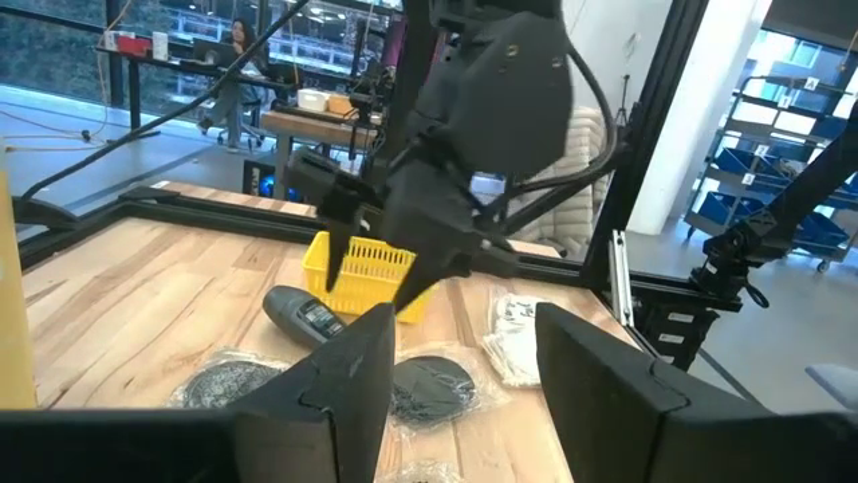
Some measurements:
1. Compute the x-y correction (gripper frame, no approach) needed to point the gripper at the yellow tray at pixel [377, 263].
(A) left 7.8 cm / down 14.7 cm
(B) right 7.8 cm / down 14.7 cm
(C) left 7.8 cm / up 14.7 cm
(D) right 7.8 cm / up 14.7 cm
(A) left 7.8 cm / down 14.7 cm
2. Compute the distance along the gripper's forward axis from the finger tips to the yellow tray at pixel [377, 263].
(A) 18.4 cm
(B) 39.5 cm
(B) 39.5 cm
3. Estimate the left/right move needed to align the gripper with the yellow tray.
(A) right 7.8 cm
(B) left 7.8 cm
(B) left 7.8 cm
